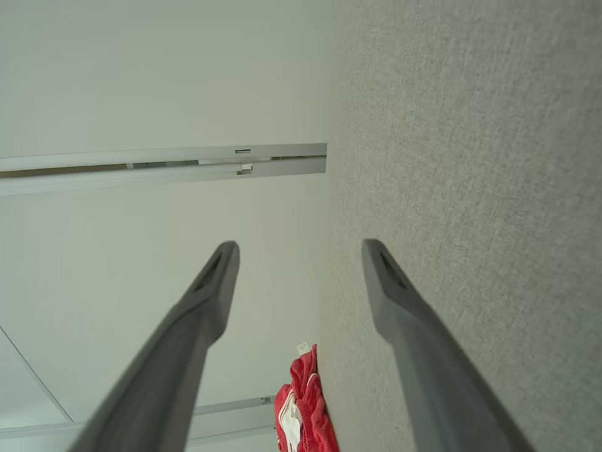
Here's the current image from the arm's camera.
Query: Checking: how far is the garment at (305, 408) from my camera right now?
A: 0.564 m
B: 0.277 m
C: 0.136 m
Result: A
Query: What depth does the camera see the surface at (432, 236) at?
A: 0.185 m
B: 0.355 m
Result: A
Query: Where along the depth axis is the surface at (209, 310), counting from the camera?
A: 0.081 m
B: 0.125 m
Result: A
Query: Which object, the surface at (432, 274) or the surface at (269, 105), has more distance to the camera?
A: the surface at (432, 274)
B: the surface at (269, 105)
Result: B
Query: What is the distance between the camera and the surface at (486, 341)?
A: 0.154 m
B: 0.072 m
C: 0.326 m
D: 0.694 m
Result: A
